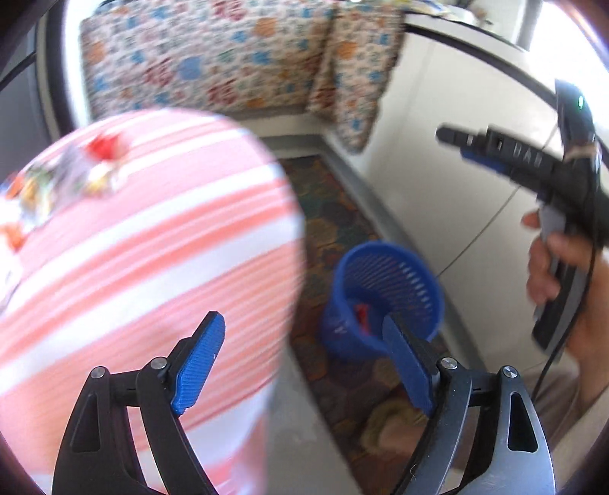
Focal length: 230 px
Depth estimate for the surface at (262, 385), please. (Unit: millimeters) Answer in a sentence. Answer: The estimated depth of the surface at (262, 385) from the camera is 135 millimetres.
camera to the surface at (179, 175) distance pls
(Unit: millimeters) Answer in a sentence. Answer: The surface at (179, 175) has a depth from the camera of 231 millimetres.
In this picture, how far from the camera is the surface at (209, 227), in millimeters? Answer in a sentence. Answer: Measured from the camera, the surface at (209, 227) is 198 millimetres away.
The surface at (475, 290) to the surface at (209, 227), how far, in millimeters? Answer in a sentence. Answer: Taking depth into account, the surface at (475, 290) and the surface at (209, 227) are 653 millimetres apart.
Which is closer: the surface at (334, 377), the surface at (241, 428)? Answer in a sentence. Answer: The nearer to the camera, of the surface at (334, 377) and the surface at (241, 428), is the surface at (241, 428).
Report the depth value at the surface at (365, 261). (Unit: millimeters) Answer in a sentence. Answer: The distance between the lens and the surface at (365, 261) is 521 millimetres.
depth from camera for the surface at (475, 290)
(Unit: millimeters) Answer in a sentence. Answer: Judging by eye, the surface at (475, 290) is 509 millimetres from the camera.
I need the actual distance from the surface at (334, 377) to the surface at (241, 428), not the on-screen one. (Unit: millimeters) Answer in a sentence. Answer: The actual distance between the surface at (334, 377) and the surface at (241, 428) is close to 467 millimetres.
